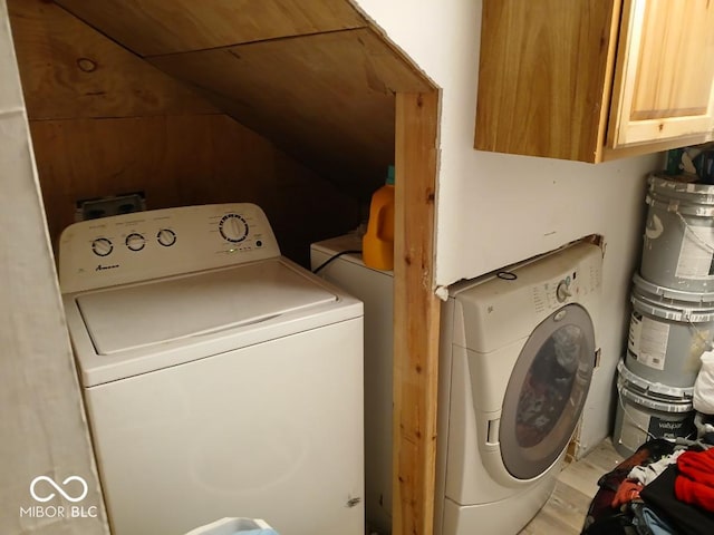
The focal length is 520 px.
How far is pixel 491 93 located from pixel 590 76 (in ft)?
0.73

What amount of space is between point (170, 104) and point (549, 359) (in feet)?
5.05

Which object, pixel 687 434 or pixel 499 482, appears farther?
pixel 687 434

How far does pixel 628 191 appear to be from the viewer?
1924 mm

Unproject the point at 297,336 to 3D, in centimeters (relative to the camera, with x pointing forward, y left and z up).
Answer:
(125, 14, -16)

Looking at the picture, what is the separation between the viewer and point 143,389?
1.06 meters

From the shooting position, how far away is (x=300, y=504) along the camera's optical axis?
4.54 ft

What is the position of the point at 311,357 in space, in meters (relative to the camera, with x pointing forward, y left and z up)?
(1.29, 0.11, -0.22)

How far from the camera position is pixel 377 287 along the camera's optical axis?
4.97 feet

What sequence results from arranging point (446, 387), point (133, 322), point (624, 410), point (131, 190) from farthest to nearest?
point (624, 410) > point (131, 190) > point (446, 387) > point (133, 322)

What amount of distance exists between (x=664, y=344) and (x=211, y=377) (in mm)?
1742

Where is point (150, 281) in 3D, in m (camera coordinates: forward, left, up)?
(1.48, 0.59, -0.04)

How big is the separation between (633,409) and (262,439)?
5.40ft

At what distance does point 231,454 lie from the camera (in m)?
1.22

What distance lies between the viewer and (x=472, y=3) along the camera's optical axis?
3.66ft

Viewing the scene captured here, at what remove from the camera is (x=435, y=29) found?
1.06 meters

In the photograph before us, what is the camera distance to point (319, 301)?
1.35 m

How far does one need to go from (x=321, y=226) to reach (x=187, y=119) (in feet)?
2.45

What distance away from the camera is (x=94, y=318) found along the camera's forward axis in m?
1.24

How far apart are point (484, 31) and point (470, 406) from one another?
37.6 inches

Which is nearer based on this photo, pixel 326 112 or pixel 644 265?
pixel 326 112

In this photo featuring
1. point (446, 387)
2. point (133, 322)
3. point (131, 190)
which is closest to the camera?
point (133, 322)

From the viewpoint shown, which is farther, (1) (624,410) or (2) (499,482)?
(1) (624,410)
